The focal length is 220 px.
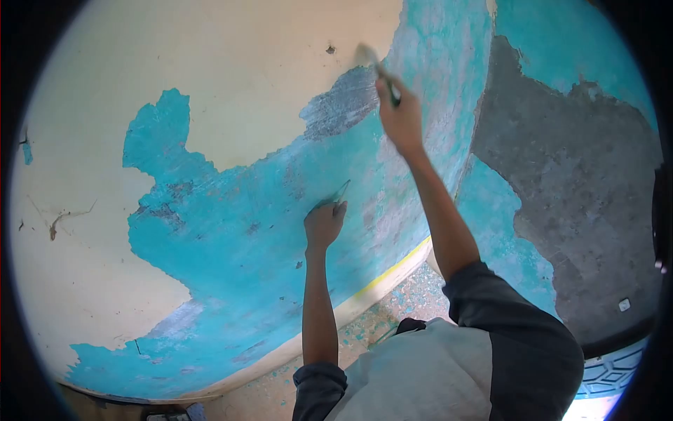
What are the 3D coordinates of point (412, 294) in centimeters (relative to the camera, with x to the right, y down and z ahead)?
(72.8, 78.4, 200.8)

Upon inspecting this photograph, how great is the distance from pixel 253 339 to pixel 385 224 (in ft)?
2.713

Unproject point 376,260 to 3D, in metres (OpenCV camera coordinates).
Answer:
(0.187, 0.222, 1.097)

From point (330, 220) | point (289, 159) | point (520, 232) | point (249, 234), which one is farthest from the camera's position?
point (520, 232)

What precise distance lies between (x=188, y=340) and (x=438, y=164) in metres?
1.185

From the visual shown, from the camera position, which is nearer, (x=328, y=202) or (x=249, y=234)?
(x=249, y=234)

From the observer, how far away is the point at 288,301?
77.9 cm

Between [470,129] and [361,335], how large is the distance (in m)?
1.896

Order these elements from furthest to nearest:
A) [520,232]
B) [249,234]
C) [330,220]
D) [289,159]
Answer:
1. [520,232]
2. [330,220]
3. [249,234]
4. [289,159]

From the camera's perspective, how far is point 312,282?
43.9 cm

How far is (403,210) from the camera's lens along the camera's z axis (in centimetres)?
89.7

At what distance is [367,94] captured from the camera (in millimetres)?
383

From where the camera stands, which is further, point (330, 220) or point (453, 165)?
point (453, 165)

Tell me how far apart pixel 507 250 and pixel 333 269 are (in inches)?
44.16

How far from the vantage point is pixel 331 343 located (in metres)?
0.391

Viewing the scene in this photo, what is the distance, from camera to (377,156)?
1.772ft

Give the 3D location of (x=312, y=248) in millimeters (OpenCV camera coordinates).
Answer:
(-63, 68, 474)

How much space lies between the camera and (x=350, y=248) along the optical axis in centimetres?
80.9

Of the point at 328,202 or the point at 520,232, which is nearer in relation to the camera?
the point at 328,202

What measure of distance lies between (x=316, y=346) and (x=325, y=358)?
0.030m

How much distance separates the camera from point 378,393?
0.225 m

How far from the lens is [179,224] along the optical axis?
12.21 inches

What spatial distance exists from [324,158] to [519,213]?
3.536 ft
